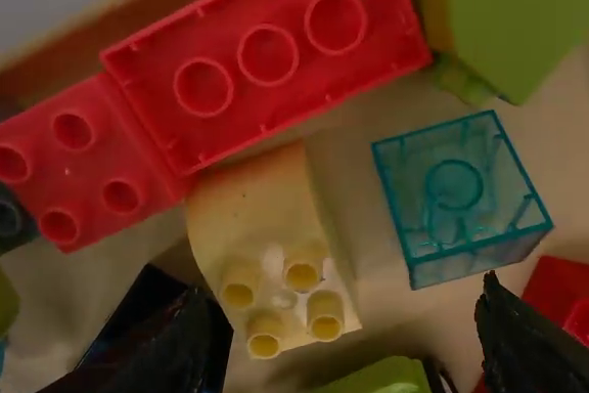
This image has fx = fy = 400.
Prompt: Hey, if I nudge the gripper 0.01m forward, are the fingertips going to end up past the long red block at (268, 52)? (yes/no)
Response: No.

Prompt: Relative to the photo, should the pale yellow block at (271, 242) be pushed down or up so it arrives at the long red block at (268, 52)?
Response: Up.

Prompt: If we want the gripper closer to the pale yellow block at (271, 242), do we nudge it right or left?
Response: Left.

